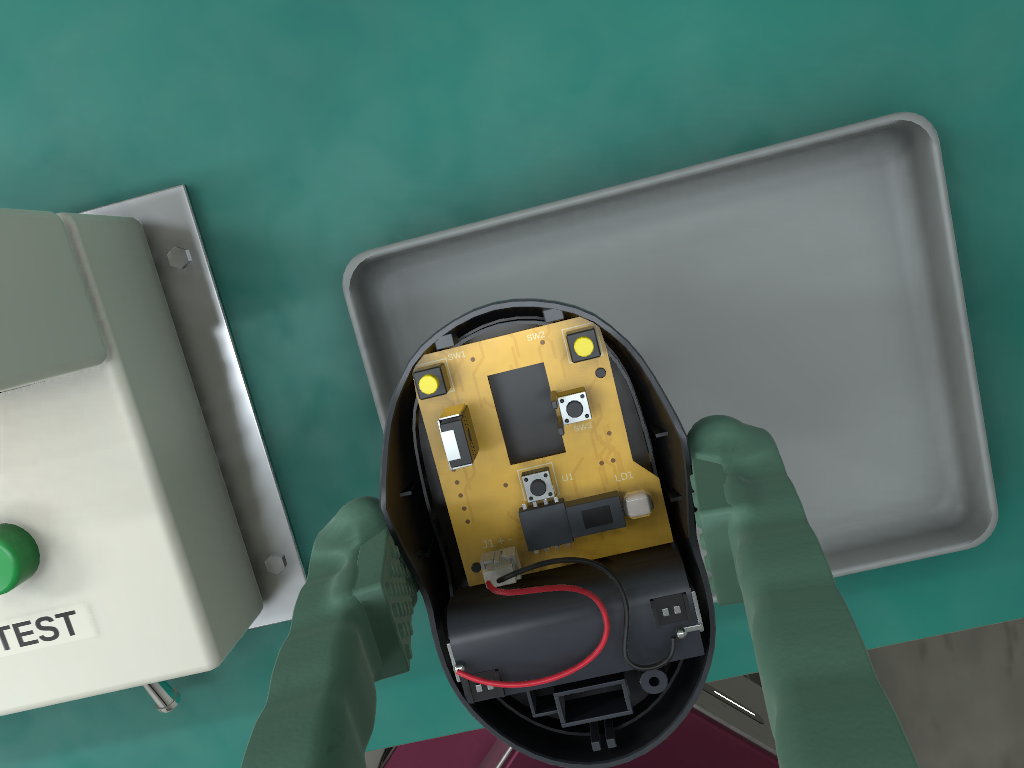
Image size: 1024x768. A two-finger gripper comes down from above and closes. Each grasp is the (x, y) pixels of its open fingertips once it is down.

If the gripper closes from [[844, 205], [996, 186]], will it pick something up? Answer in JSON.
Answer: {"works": true}

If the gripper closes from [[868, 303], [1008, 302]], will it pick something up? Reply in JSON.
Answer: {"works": true}

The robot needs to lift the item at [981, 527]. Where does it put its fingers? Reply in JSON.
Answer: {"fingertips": [[612, 155], [629, 231]]}

